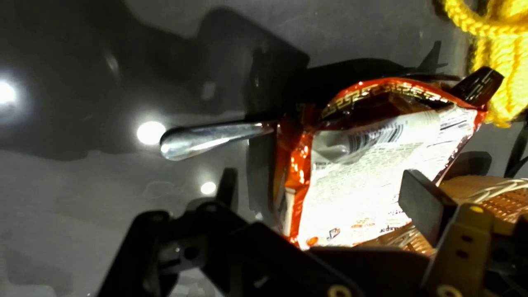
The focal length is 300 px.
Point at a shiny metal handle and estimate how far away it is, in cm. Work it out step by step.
Location: (214, 138)
Edge pixels: (159, 149), (260, 121)
Size in pixels = √((260 − 159)² + (149 − 121)²) = 105 px
Real size ≈ 6.0 cm
Distance from the camera = focal length × real size ÷ size in pixels = 300 × 6.0 ÷ 105 = 17.1 cm
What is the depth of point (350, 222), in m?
0.230
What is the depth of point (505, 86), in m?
0.222
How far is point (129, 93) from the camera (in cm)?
14.4
